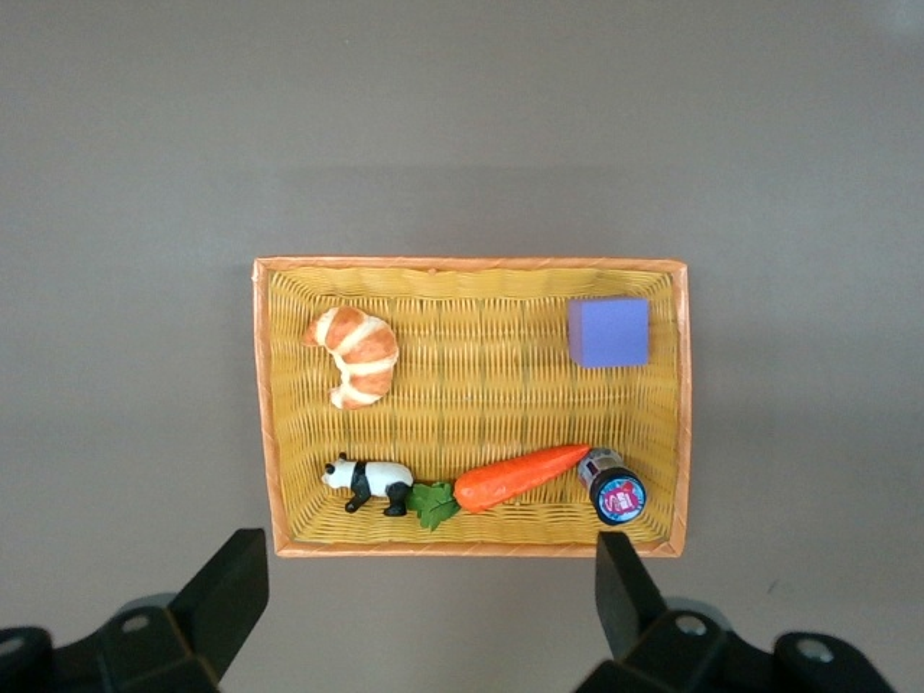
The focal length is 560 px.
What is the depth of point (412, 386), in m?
0.571
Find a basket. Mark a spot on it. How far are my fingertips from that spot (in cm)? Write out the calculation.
Where the fingertips would meet: at (431, 564), depth ≈ 16.4 cm
Basket: at (488, 389), depth ≈ 57.3 cm
Ahead = object depth − fingertip depth = 57.3 − 16.4 = 40.9 cm
Right of the fingertips ≈ 3.3 cm
Down from the fingertips ≈ -2.5 cm
Total distance = √(ahead² + right² + down²) = √(40.9² + 3.3² + (-2.5)²) = 41.1 cm
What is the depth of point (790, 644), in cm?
9.8
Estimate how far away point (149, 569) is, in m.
0.596
